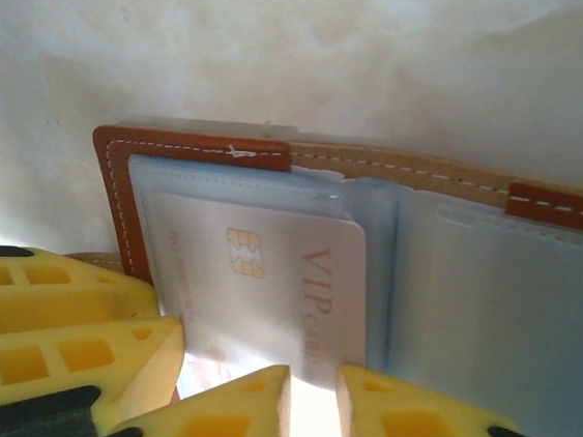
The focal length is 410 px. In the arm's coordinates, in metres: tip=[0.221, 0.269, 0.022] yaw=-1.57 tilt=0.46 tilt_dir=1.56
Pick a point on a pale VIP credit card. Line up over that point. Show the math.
Pale VIP credit card: pixel (278, 278)
Spot straight below the gripper: (319, 380)
Error right in the picture ≈ -0.011 m
Error up in the picture ≈ 0.024 m
Picture right, in the arm's axes = (cos(yaw), sin(yaw)) = (cos(-1.57), sin(-1.57)) = (0.001, -1.000)
Picture up, in the arm's axes = (-sin(yaw), cos(yaw)) = (1.000, 0.001)
Move = error right × picture right + error up × picture up = -0.011 × (0.001, -1.000) + 0.024 × (1.000, 0.001) = (0.024, 0.011) m
New position = tip + move = (0.221, 0.269) + (0.024, 0.011) = (0.245, 0.280) m
Length of the move = √(0.024² + 0.011²) = 0.026 m
Lined up to begin with (within 0.02 m)? 0.026 ≥ 0.02, so no
